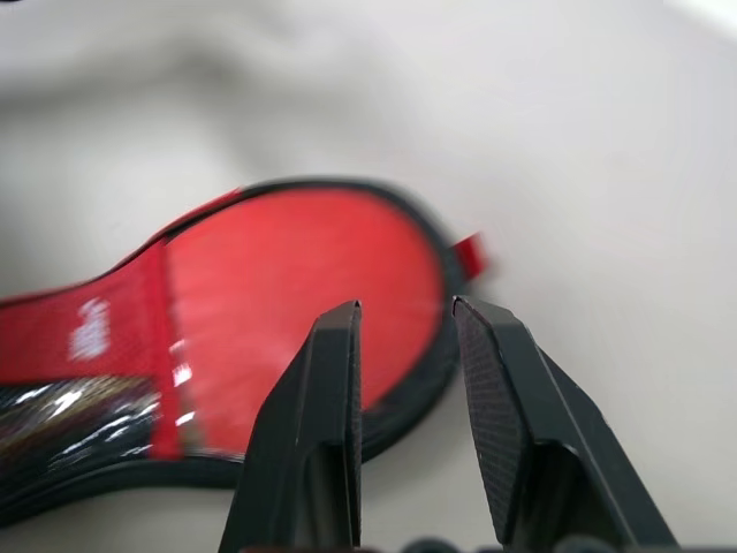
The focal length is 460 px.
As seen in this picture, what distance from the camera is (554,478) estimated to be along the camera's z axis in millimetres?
60

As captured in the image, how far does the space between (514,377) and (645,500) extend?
2.1 centimetres

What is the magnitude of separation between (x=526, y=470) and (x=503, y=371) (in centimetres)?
1.4

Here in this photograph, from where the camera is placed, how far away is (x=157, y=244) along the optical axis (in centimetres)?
20.1

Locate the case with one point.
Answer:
(288,288)

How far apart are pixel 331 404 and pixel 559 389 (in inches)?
1.32

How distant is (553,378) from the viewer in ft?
0.225

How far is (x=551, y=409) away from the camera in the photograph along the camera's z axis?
0.208 feet

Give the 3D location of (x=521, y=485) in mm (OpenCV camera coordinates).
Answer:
(22, 29, 63)

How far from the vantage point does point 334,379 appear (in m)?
0.068

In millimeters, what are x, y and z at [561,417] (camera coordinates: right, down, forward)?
(28, 20, 63)

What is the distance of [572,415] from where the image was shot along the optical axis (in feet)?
0.208

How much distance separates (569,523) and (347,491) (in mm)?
30

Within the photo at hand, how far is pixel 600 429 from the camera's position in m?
0.063

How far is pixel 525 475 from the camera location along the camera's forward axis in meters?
0.062
